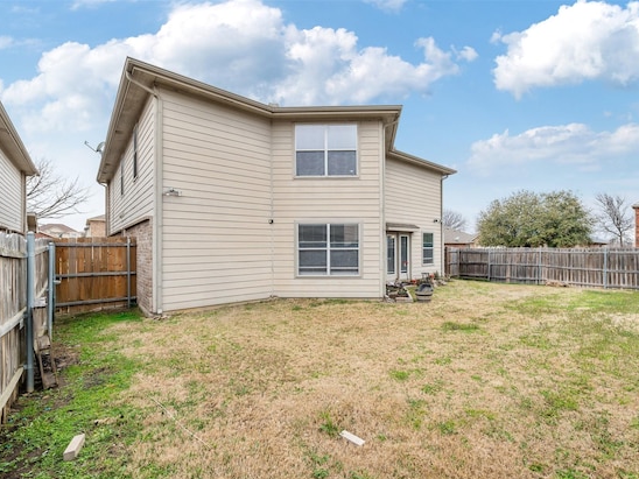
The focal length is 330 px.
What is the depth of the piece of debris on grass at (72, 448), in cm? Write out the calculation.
Edge pixels: (83, 433), (65, 460)
Actual span ≈ 25.0 cm
Span in the image = √((83 - 65)² + (460 - 433)²) = 32 px
Distance from the camera = focal length · actual span / span in the image = 330 · 25.0 / 32 = 257.8 cm
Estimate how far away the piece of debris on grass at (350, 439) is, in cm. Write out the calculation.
Edge pixels: (340, 432), (364, 444)
Actual span ≈ 22.1 cm
Span in the image = √((364 - 340)² + (444 - 432)²) = 27 px
Distance from the camera = focal length · actual span / span in the image = 330 · 22.1 / 27 = 270.1 cm
